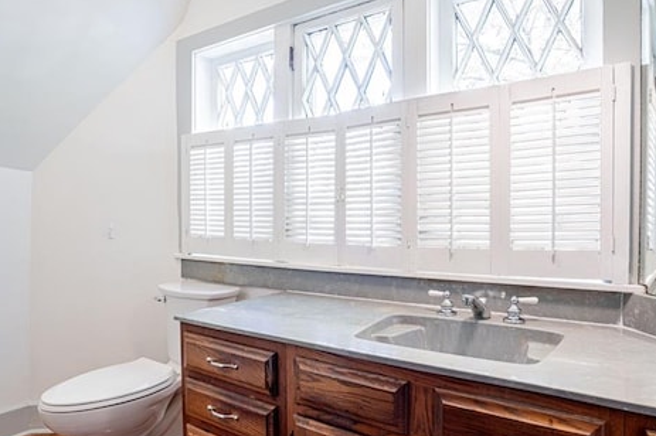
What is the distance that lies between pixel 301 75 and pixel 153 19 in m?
0.95

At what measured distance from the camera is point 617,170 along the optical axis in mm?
1250

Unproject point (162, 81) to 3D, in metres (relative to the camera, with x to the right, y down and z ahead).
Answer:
(-0.94, -0.78, 2.58)

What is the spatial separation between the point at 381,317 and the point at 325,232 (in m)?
0.53

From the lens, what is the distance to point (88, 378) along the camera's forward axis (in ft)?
6.42

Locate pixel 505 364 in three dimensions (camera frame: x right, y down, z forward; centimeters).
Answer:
(42, 35, 100)

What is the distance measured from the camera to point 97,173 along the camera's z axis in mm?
2562

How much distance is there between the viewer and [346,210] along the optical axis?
1.85m

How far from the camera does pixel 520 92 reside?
4.61ft

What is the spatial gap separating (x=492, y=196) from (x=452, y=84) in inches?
19.5

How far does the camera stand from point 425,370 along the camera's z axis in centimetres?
103

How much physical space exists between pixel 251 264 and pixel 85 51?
1353 mm

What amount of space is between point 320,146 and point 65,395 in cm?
144

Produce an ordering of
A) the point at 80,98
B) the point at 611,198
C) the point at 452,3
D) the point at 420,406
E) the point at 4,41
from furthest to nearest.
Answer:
1. the point at 80,98
2. the point at 4,41
3. the point at 452,3
4. the point at 611,198
5. the point at 420,406

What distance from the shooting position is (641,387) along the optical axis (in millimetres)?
844

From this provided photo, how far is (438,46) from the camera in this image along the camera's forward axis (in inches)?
66.9

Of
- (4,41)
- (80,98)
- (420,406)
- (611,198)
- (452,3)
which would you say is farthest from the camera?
(80,98)

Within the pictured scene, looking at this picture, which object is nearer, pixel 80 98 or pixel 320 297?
pixel 320 297

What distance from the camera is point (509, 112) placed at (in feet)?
4.70

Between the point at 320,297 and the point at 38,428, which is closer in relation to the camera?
the point at 320,297

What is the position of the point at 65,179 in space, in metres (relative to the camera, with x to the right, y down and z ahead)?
(-1.45, -0.22, 2.54)

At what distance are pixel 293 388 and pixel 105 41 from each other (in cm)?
202

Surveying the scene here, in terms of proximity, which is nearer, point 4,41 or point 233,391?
point 233,391
